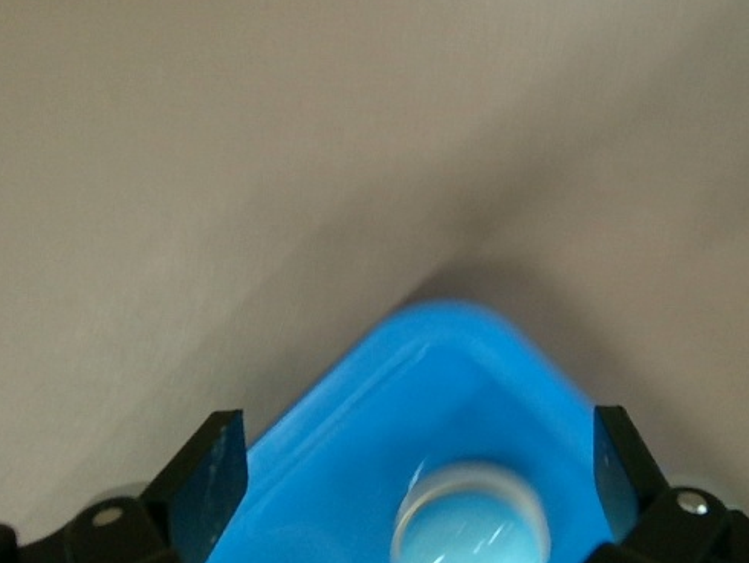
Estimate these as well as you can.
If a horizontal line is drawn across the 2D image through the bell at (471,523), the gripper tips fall above it.
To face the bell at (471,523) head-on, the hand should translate 2 centimetres to the right and 7 centimetres down.
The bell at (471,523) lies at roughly 23 centimetres from the camera.
